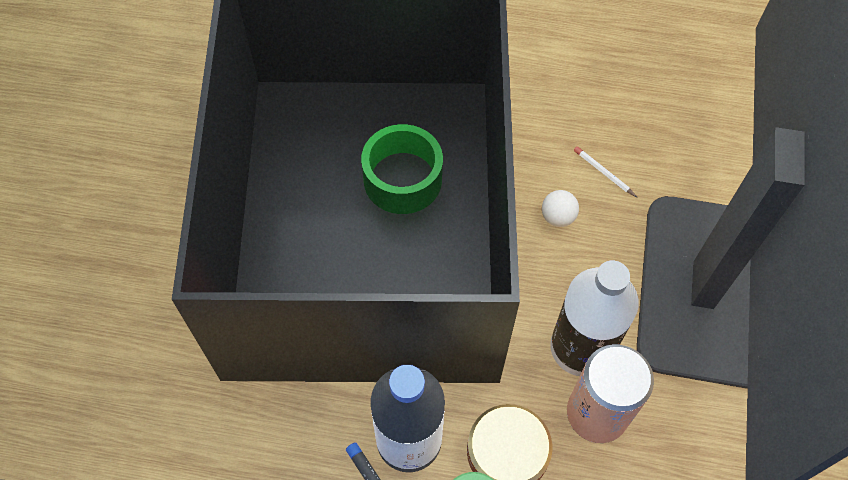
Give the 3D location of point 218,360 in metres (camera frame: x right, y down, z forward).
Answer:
(-0.208, 0.122, 0.932)

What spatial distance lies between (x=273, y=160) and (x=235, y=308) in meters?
0.341

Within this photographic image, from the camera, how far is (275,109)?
1147mm

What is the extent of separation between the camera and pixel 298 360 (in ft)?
3.052

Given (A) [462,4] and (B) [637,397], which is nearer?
(B) [637,397]

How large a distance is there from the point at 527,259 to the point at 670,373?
0.661 feet

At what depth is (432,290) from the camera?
3.399 feet

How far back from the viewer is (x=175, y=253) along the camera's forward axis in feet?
3.474

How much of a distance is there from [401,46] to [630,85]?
299 mm

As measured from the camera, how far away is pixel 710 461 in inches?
37.52

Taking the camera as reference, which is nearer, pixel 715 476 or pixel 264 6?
pixel 715 476

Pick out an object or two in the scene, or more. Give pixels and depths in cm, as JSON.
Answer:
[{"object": "bottle", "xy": [408, 418], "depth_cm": 81.5}]

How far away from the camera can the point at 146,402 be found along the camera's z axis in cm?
97.9

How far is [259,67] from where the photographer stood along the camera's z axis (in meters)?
1.140

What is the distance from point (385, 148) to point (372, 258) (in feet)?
0.454

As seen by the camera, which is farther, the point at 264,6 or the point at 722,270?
the point at 264,6

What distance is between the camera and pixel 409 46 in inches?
43.40

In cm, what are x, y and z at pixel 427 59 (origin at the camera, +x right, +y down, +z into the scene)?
(0.4, -22.0, 112.4)
